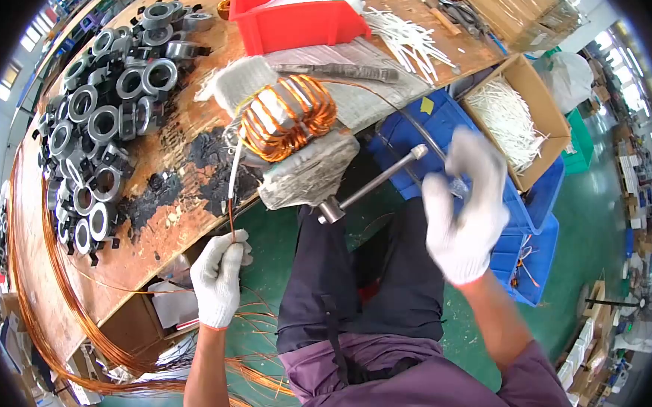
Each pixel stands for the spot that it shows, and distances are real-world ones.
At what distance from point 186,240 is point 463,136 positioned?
38.5 cm

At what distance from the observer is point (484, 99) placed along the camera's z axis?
54.7 centimetres

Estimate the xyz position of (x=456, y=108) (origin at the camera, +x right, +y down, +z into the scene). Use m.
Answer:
(0.329, -0.246, 0.481)

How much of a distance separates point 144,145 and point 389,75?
0.468m

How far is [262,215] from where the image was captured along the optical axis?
120.5cm

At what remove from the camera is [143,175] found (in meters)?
0.315

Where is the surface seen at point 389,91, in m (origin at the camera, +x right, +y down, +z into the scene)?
(0.114, -0.203, 0.367)

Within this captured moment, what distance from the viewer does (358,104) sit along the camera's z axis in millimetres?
357

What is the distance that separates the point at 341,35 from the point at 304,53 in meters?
0.079

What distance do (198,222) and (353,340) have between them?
0.376 metres

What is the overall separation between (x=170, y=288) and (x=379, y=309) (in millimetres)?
800

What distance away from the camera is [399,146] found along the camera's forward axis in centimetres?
86.2

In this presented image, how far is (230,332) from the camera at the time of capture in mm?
973

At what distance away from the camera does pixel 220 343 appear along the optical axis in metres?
0.275

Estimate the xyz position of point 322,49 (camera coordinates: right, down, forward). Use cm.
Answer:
(-0.7, -30.1, 37.5)

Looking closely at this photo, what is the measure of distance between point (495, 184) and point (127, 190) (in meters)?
0.534

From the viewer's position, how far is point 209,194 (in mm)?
321

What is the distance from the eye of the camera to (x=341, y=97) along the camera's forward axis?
35.9 cm
